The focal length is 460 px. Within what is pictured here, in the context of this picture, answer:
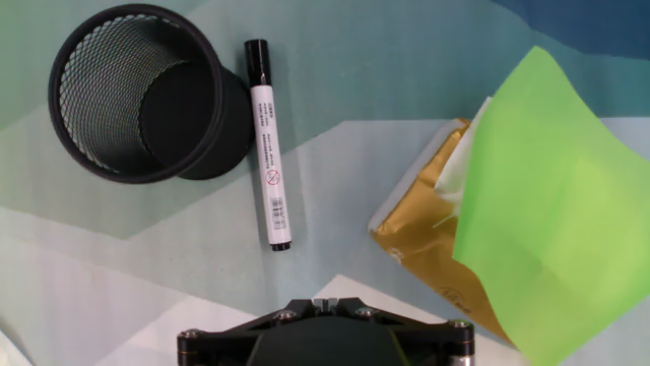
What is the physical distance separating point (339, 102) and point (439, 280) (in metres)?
0.14

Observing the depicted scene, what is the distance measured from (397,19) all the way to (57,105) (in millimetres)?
219

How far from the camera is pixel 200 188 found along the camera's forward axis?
0.33 m

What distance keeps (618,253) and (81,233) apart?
13.72 inches

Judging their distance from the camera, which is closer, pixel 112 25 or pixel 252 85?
pixel 112 25

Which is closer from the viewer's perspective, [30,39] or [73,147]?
[73,147]

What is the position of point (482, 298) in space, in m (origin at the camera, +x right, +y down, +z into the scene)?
(0.091, 0.064, 0.272)

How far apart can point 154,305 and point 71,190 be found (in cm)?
10.2

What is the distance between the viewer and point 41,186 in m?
0.33

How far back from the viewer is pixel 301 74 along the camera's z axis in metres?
0.32

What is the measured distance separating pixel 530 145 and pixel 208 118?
20.9cm

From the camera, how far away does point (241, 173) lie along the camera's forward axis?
326mm

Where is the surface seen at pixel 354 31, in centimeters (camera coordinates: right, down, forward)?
(1.8, -11.1, 32.2)

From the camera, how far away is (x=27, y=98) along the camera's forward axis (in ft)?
1.08

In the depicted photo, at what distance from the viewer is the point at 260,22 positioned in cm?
32.5

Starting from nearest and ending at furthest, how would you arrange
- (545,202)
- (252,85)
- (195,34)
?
(195,34) → (545,202) → (252,85)

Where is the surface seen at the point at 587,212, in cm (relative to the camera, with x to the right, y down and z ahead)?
(14.9, 1.4, 26.5)

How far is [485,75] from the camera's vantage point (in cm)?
32.0

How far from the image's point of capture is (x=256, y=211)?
326 mm

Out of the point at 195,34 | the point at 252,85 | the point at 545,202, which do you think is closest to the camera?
the point at 195,34

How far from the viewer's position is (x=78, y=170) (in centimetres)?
33.0

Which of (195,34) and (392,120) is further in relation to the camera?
(392,120)

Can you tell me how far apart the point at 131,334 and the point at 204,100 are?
175 millimetres
